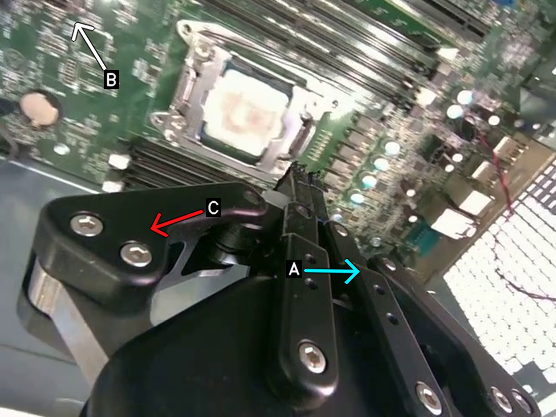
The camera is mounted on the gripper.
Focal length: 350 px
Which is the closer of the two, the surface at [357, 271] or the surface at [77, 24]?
the surface at [357, 271]

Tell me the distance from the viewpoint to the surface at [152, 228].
around 7.8 centimetres

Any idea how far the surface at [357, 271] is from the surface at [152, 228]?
around 5.7 centimetres

